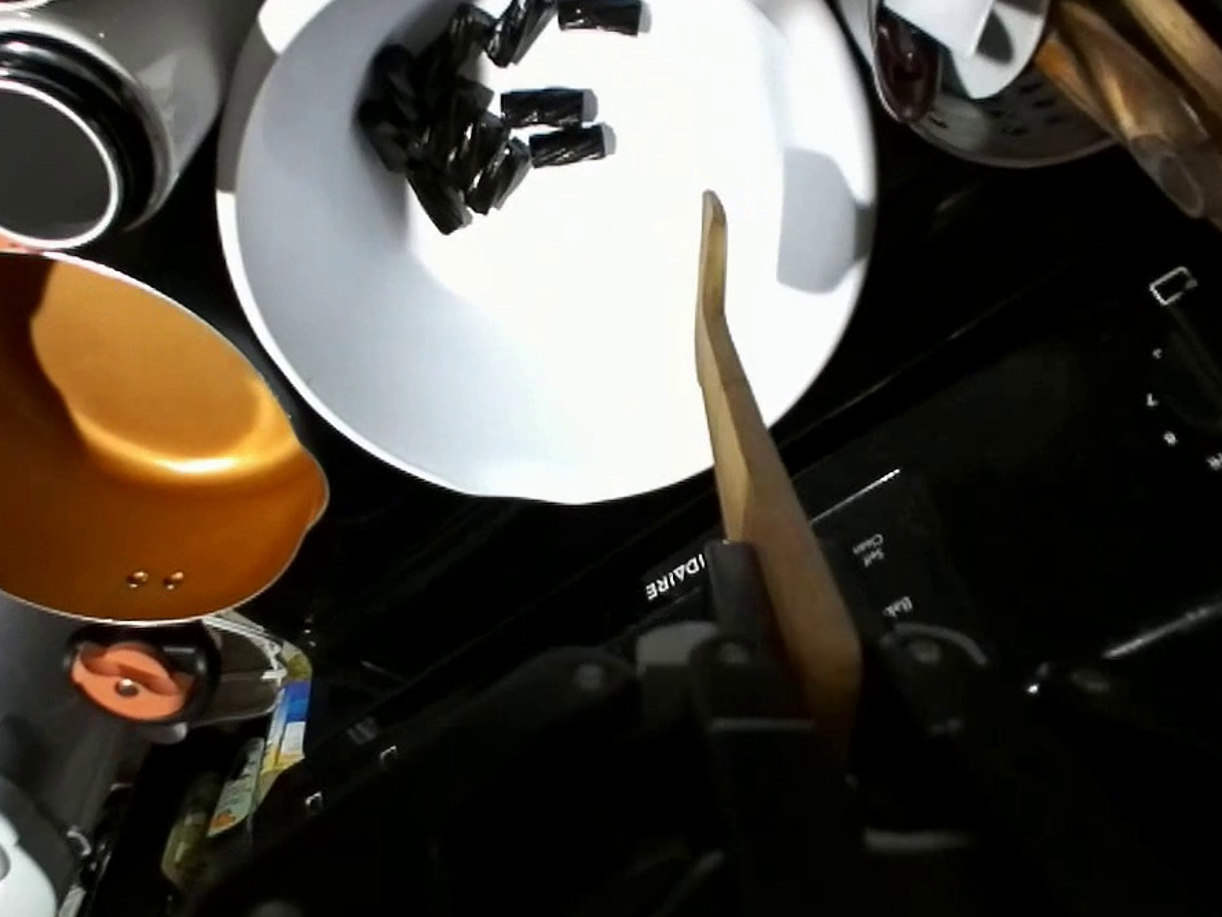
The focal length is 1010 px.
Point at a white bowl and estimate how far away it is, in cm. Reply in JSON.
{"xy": [486, 346], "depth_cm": 56.1}
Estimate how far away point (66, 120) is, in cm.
29.9
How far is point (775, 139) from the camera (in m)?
0.46
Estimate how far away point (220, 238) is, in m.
0.42
